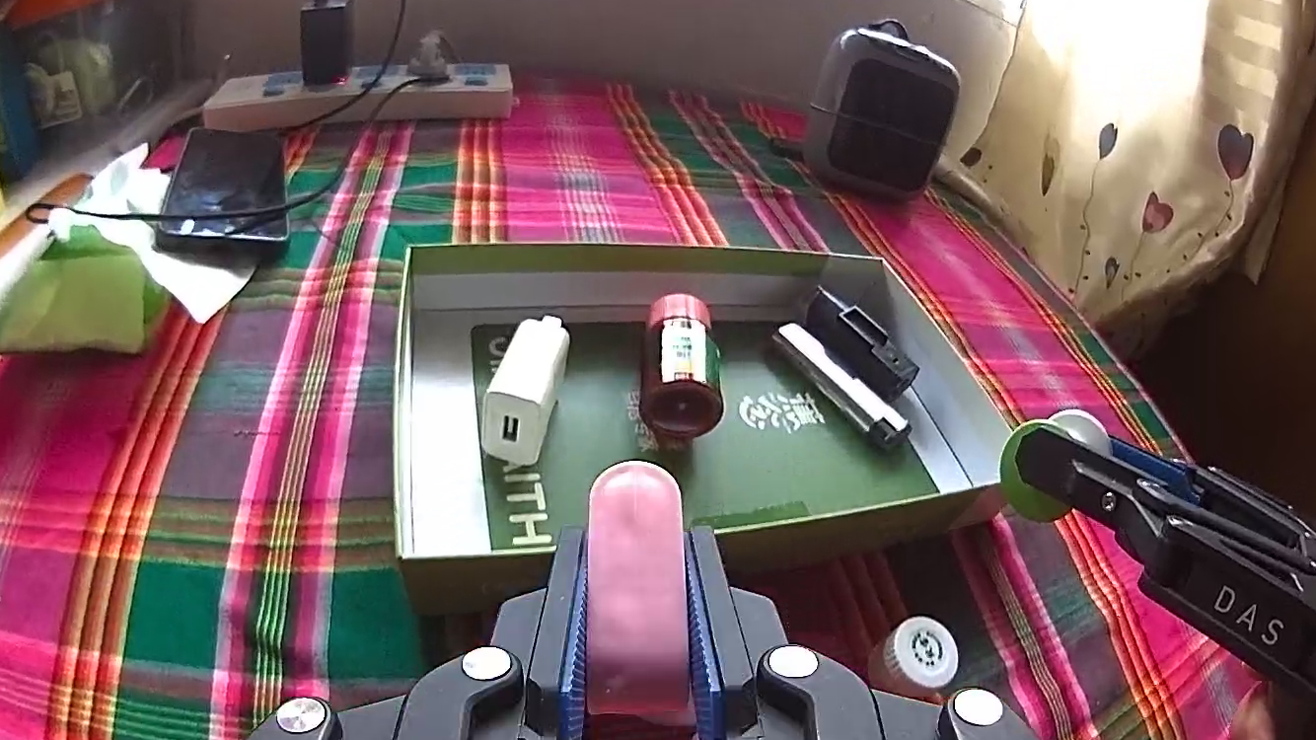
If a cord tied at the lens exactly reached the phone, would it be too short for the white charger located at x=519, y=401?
no

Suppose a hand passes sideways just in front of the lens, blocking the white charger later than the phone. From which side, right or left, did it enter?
left

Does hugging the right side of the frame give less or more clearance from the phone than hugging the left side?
more

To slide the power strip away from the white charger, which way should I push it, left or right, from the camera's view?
left

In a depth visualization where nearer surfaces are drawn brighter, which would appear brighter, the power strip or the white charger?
the white charger

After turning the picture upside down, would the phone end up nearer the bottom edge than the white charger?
yes

